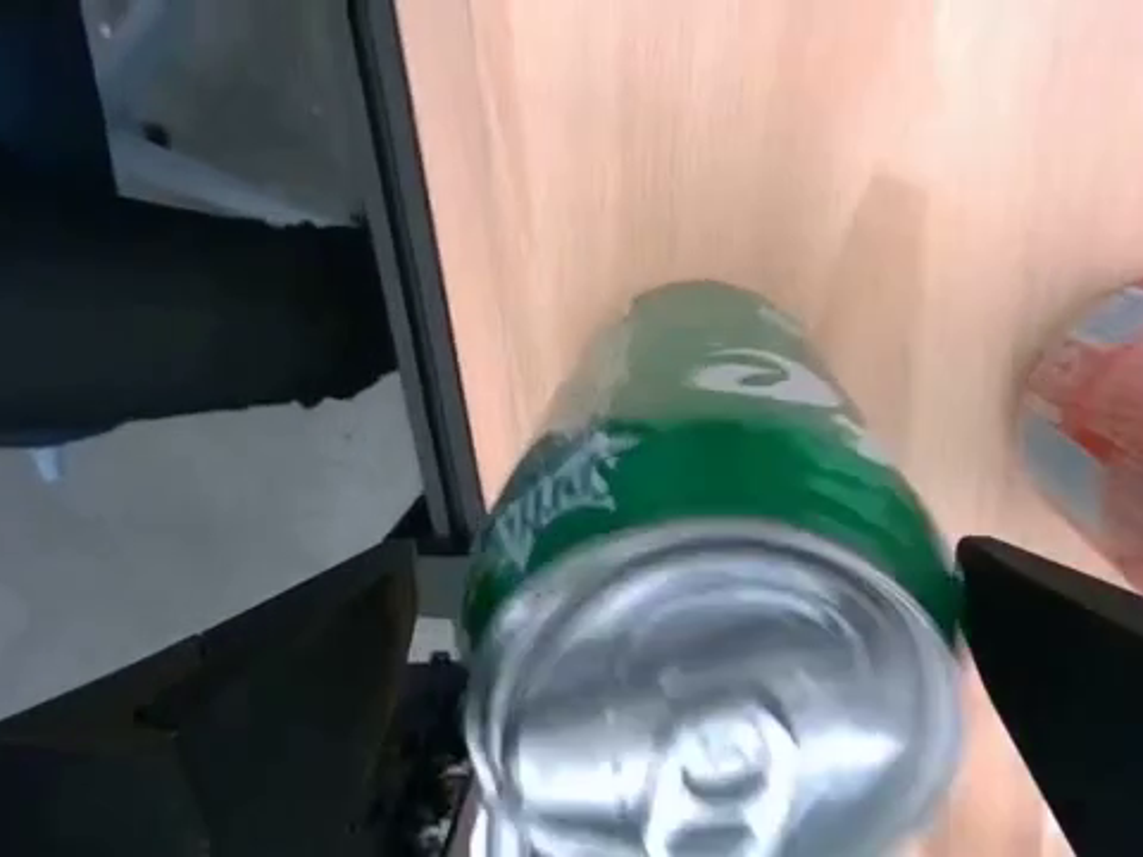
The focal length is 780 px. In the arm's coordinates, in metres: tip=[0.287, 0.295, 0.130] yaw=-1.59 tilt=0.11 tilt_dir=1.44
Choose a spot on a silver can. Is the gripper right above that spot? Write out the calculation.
Silver can: at (715, 705)
Spot straight below the gripper: (696, 564)
Error right in the image: about 0.003 m
Error up in the image: about -0.001 m
Image right, in the arm's axes = (cos(yaw), sin(yaw)) = (cos(-1.59), sin(-1.59)) = (-0.019, -1.000)
Image up, in the arm's axes = (-sin(yaw), cos(yaw)) = (1.000, -0.019)
Move = error right * image right + error up * image up = 0.003 * (-0.019, -1.000) + (-0.001) * (1.000, -0.019) = (-0.001, -0.003) m
Target = tip + move = (0.287, 0.295) + (-0.001, -0.003) = (0.286, 0.292) m
Distance to move = sqrt((-0.001)^2 + (-0.003)^2) = 0.003 m
Lined up (within 0.02 m)? 0.003 < 0.02, so yes
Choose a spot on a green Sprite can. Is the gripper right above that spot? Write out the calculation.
Green Sprite can: at (715, 591)
Spot straight below the gripper: (696, 564)
Error right in the image: about 0.002 m
Error up in the image: about 0.011 m (measured parallel to the ground, though from here the point appears below the landing spot)
Image right, in the arm's axes = (cos(yaw), sin(yaw)) = (cos(-1.59), sin(-1.59)) = (-0.019, -1.000)
Image up, in the arm's axes = (-sin(yaw), cos(yaw)) = (1.000, -0.019)
Move = error right * image right + error up * image up = 0.002 * (-0.019, -1.000) + 0.011 * (1.000, -0.019) = (0.011, -0.002) m
Target = tip + move = (0.287, 0.295) + (0.011, -0.002) = (0.298, 0.293) m
Distance to move = sqrt(0.011^2 + (-0.002)^2) = 0.011 m
Lined up (within 0.02 m)? 0.011 < 0.02, so yes
